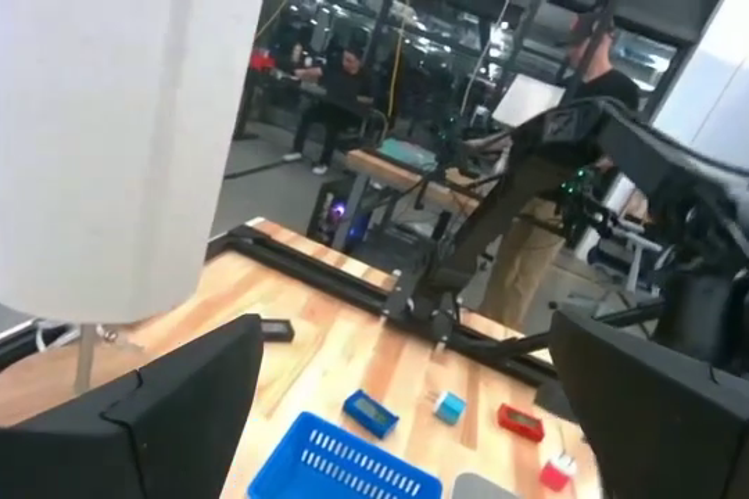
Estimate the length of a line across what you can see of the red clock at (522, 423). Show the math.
Actual size: about 6.8 cm
Endpoints: (498, 413), (543, 433)
Apparent size = sqrt((543 - 498)^2 + (433 - 413)^2) = 49 px
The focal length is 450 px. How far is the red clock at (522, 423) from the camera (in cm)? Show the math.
Depth = focal length * actual size / apparent size = 450 * 6.8 / 49 = 62.4 cm
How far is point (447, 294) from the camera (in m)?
0.788
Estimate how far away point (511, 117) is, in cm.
204.5
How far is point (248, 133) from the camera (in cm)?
482.0
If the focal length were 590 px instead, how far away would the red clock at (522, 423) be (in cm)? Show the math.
Depth = focal length * actual size / apparent size = 590 * 6.8 / 49 = 81.9 cm
